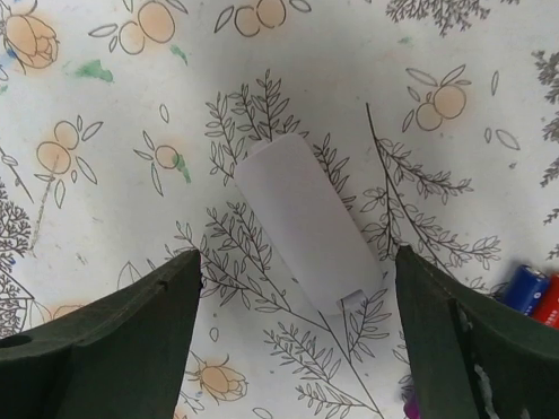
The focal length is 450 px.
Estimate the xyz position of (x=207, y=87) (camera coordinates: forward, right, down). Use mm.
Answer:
(143, -23, -39)

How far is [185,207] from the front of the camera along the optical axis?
15.7 centimetres

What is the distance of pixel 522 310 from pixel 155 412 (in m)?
0.11

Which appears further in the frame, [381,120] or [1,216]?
[1,216]

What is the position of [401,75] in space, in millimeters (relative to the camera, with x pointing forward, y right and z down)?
(133, 37, -41)

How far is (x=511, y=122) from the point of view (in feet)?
0.43

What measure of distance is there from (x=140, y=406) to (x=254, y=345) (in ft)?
0.25

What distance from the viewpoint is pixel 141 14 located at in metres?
0.14

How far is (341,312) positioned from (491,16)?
0.11 metres

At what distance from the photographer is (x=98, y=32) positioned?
0.14 m

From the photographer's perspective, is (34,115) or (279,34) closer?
(279,34)

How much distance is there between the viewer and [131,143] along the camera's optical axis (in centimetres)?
15.3

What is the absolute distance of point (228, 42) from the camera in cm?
13.8

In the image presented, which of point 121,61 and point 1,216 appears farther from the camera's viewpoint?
point 1,216

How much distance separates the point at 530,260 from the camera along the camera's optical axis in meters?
0.14

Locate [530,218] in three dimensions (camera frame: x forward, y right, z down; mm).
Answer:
(139, 81, 3)

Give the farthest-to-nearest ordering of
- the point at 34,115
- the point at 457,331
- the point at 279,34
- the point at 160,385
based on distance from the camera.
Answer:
the point at 34,115 → the point at 279,34 → the point at 160,385 → the point at 457,331

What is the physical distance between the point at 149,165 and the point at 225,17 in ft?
0.18

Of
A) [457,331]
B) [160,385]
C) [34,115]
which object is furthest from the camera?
[34,115]

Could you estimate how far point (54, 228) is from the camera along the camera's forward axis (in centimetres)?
16.8

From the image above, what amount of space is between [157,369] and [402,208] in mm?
88

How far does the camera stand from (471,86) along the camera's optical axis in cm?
13.1

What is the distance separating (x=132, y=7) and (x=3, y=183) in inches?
3.19
